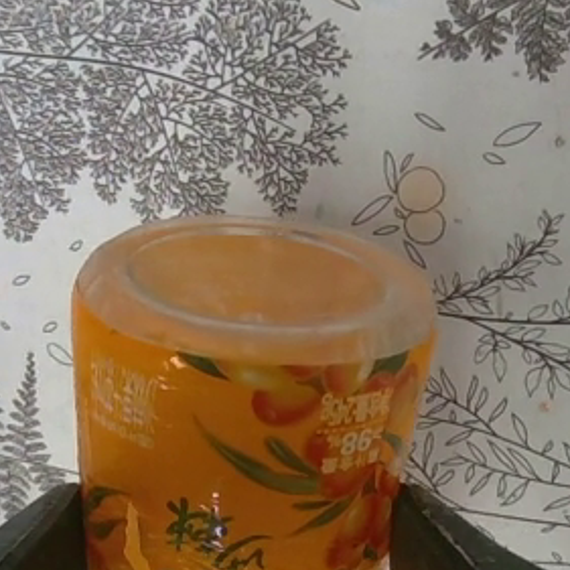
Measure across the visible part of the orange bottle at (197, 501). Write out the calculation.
Physical span: about 5.2 cm
Edges: (84, 501), (392, 501)
Span in the image = 392 - 84 = 308 px
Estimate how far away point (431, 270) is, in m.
0.173
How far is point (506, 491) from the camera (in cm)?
17.6
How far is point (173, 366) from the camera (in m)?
0.113
